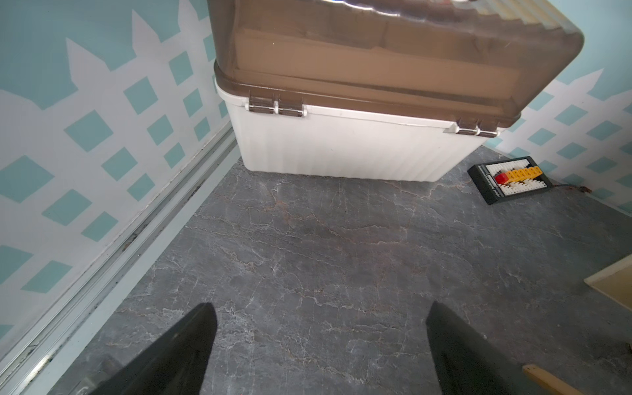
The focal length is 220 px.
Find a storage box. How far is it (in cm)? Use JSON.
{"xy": [341, 150], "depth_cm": 27.2}
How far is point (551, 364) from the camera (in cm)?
26.5
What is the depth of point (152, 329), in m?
0.216
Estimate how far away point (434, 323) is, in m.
0.089
